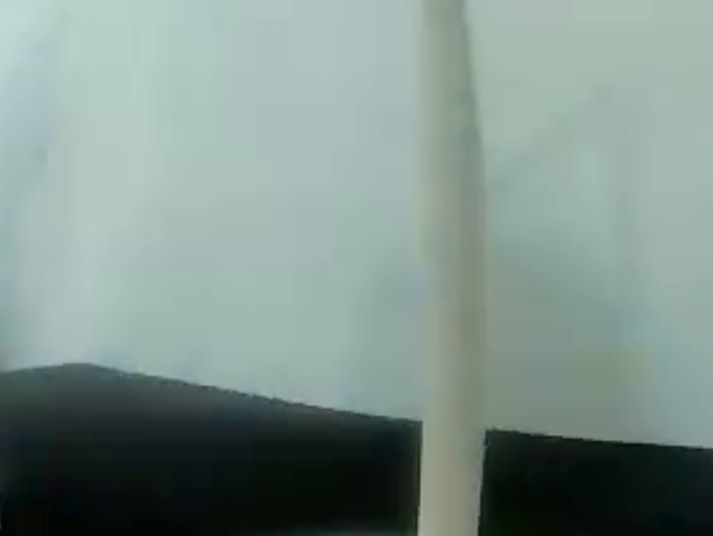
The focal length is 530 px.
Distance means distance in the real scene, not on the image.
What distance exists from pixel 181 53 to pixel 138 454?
22.06 inches

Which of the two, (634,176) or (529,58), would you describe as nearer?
(634,176)

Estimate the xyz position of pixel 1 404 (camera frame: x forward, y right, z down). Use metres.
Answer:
(0.489, -0.404, 0.144)

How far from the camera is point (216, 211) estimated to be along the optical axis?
0.63 m

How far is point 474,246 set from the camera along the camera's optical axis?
13.9 cm

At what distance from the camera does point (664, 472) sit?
0.29 meters

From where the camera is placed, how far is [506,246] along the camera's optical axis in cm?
42.1

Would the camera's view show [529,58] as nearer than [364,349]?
Yes

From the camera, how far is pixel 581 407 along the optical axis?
15.00 inches

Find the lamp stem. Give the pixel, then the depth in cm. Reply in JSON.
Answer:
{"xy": [446, 246], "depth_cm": 13.8}

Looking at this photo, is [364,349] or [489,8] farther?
[364,349]

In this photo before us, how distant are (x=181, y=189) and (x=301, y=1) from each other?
0.29 m

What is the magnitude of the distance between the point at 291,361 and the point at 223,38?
1.388 feet

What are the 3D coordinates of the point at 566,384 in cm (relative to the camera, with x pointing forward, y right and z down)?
(39.0, 16.9, 8.6)

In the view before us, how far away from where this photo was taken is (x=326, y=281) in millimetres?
543

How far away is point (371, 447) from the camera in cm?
37.5

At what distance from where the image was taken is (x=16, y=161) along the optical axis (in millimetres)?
1007

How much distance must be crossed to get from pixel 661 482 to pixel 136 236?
0.71 metres
